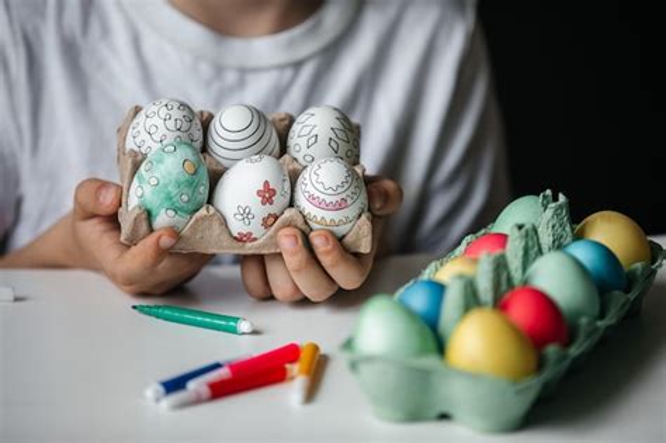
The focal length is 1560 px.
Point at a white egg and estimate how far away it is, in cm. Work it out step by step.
Pixel: (252, 196)
Opposite edges: (233, 236), (270, 156)
Size in pixels = sqrt((270 - 233)^2 + (236 - 156)^2) = 88 px
Physical size ≈ 5.3 cm
Distance = focal length * physical size / size in pixels = 1560 * 5.3 / 88 = 94.0 cm
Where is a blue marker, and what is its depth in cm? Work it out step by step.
Pixel: (179, 381)
Opposite edges: (145, 395), (232, 360)
Size in pixels = sqrt((232 - 145)^2 + (395 - 360)^2) = 94 px
Physical size ≈ 5.1 cm
Distance = focal length * physical size / size in pixels = 1560 * 5.1 / 94 = 84.6 cm
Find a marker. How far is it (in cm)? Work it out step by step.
Pixel: (224, 388)
Opposite edges: (160, 404), (287, 371)
Size in pixels = sqrt((287 - 160)^2 + (404 - 371)^2) = 131 px
Physical size ≈ 7.1 cm
Distance = focal length * physical size / size in pixels = 1560 * 7.1 / 131 = 84.5 cm
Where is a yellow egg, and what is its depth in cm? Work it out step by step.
Pixel: (491, 346)
Opposite edges: (453, 332), (537, 363)
Size in pixels = sqrt((537 - 453)^2 + (363 - 332)^2) = 90 px
Physical size ≈ 4.4 cm
Distance = focal length * physical size / size in pixels = 1560 * 4.4 / 90 = 76.3 cm
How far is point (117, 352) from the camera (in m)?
0.909
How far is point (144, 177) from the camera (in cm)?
93.3
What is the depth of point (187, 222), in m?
0.940
